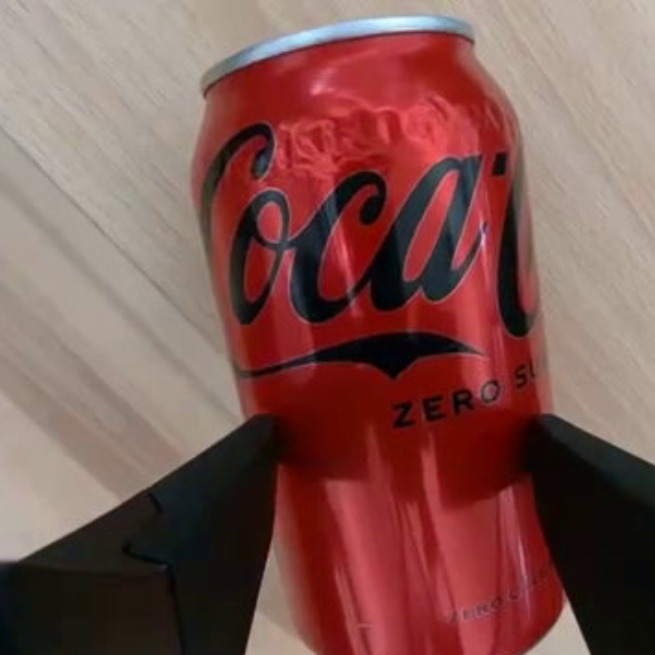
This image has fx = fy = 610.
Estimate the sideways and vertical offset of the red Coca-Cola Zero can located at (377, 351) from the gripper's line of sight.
0.7 centimeters to the left and 1.8 centimeters up
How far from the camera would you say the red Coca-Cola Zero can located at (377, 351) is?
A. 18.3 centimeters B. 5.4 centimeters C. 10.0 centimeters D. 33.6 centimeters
C. 10.0 centimeters
